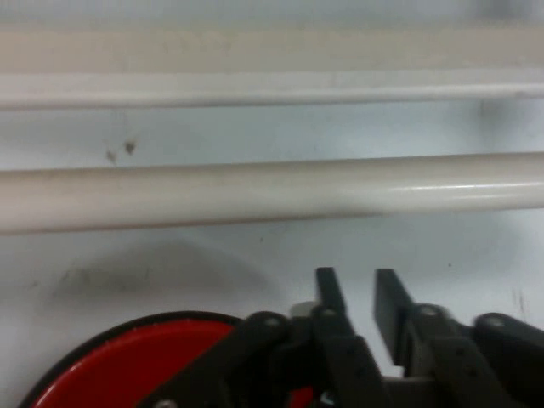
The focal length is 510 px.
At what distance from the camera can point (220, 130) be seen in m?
0.301

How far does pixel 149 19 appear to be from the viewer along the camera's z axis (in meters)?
0.307

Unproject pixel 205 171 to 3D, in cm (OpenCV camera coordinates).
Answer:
(-2.4, -1.1, 18.1)

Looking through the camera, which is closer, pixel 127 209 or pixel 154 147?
pixel 127 209

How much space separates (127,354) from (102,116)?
0.138m

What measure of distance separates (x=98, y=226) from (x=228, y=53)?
0.238ft

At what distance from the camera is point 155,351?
0.230m

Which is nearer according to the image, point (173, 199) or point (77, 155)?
point (173, 199)

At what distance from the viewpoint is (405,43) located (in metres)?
0.157

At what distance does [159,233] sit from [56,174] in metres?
0.114

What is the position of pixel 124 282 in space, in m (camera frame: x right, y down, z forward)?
(-0.080, 0.043, 0.278)

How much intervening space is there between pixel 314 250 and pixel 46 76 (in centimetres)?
18.6

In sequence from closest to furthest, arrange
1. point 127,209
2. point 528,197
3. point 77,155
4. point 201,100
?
point 201,100, point 127,209, point 528,197, point 77,155

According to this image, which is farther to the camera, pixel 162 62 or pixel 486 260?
pixel 486 260

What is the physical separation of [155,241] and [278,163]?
4.79 inches

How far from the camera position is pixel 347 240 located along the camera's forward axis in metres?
0.298

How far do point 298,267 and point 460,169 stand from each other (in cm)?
12.4

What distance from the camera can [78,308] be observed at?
0.894ft

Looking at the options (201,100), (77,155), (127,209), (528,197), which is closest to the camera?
(201,100)

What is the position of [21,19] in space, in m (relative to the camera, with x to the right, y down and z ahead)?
(-0.143, -0.106, 0.296)

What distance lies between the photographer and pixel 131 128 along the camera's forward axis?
294mm

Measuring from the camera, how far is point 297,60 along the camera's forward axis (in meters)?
0.150

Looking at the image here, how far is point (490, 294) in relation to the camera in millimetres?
302
